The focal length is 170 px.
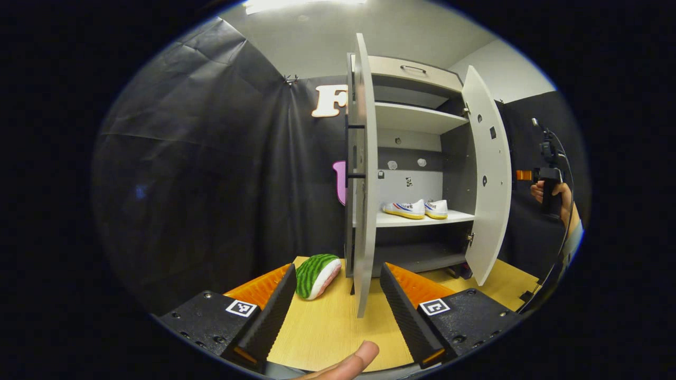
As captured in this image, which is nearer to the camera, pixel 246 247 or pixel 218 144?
pixel 218 144

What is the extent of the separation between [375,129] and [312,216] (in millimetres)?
877

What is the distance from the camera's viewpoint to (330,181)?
3.384 ft

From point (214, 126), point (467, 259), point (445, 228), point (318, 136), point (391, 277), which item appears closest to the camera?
point (391, 277)

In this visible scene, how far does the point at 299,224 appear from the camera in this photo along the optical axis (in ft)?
3.364

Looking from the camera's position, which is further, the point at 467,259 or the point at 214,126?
the point at 467,259

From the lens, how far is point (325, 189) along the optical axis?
1035 mm

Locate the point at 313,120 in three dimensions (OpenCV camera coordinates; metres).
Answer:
(-0.159, -0.549, 1.038)

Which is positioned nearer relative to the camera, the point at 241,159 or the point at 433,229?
the point at 241,159

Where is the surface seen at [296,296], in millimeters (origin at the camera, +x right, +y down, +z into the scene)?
(-155, 453, 510)

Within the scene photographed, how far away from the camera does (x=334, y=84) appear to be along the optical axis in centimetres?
102.4

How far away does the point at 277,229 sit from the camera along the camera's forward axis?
0.896 m

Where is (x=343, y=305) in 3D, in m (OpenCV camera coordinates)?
(0.021, 0.452, 0.466)

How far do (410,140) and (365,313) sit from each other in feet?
2.793

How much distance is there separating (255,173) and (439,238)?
0.964m

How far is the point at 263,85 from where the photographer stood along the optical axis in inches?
26.62

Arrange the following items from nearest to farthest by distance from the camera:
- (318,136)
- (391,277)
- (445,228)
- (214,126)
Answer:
(391,277) → (214,126) → (445,228) → (318,136)

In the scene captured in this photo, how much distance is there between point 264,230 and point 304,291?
446mm

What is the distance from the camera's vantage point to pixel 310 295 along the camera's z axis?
0.476m

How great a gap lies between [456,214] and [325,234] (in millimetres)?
766

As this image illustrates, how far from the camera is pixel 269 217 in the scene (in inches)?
33.19

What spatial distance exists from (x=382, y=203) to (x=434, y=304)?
2.405 ft

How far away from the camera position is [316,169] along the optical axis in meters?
1.035
